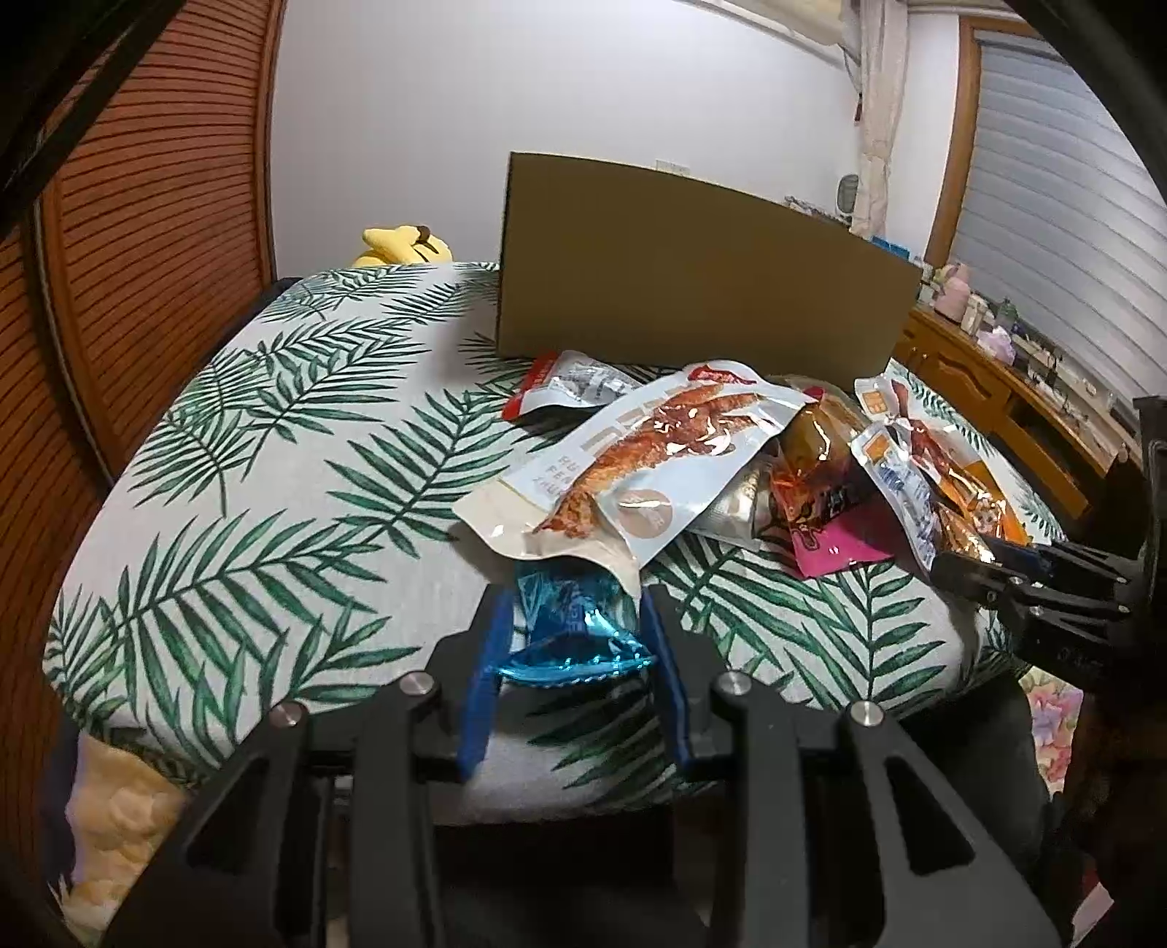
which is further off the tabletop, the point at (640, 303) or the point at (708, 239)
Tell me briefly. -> The point at (708, 239) is higher.
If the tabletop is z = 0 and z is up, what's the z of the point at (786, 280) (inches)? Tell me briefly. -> It's 3.0 inches up.
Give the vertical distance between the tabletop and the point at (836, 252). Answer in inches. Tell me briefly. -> It's 4.1 inches up.
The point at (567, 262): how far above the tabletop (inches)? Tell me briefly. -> It's 2.5 inches up.
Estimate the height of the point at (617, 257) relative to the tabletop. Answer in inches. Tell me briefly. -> It's 2.7 inches up.
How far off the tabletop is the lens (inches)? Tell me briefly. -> It's 4.6 inches up.
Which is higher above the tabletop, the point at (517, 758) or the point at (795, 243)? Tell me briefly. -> The point at (795, 243) is higher.
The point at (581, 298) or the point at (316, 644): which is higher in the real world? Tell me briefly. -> The point at (581, 298) is higher.
